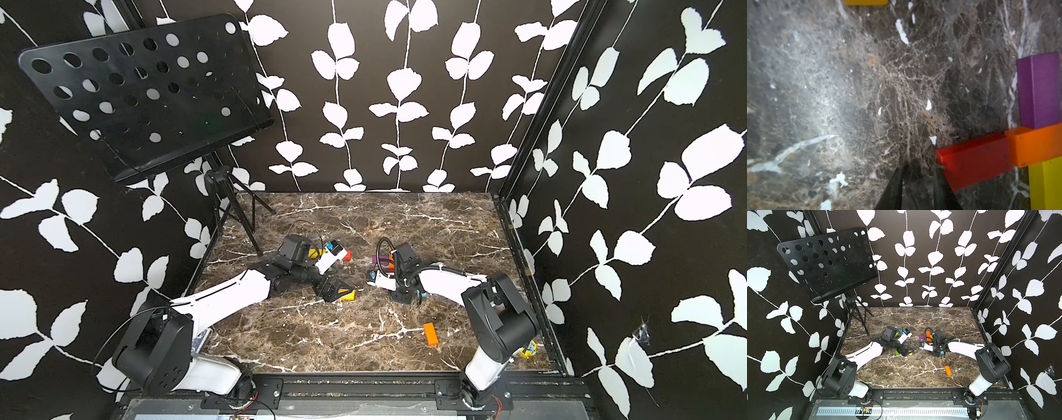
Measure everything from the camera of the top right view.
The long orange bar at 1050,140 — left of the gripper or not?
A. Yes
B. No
B.

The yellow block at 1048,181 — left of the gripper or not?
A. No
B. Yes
A.

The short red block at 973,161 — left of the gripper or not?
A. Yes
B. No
B.

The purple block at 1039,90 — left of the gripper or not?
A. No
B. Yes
A.

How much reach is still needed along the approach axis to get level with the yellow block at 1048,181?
1.1 cm

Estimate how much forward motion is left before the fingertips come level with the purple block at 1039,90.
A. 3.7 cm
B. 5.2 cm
A.

